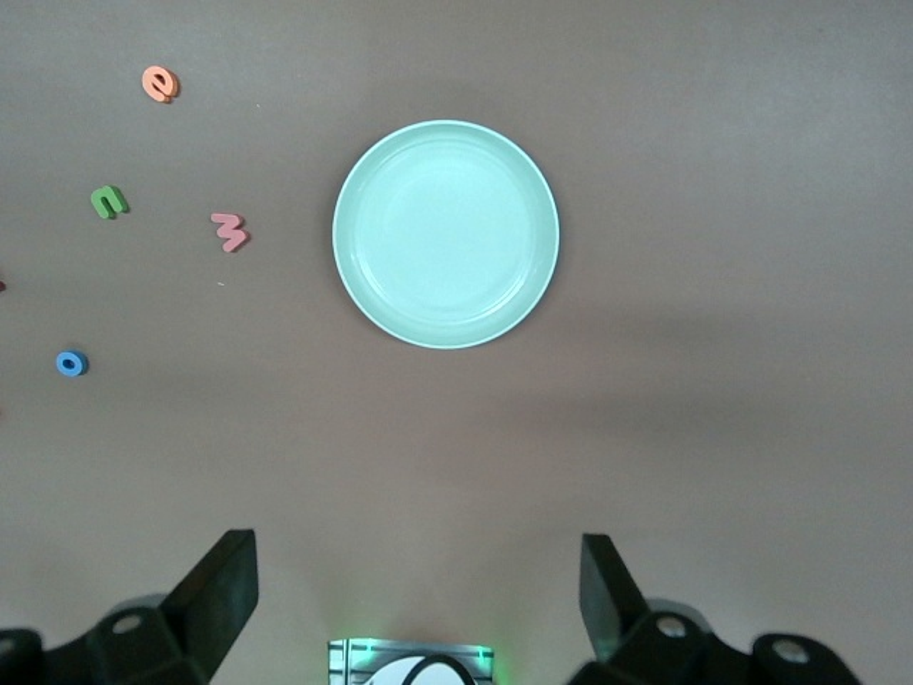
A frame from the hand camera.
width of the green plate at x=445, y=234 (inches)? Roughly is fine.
Roughly 8 inches.
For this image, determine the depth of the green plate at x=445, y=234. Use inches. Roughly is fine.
Roughly 20 inches.
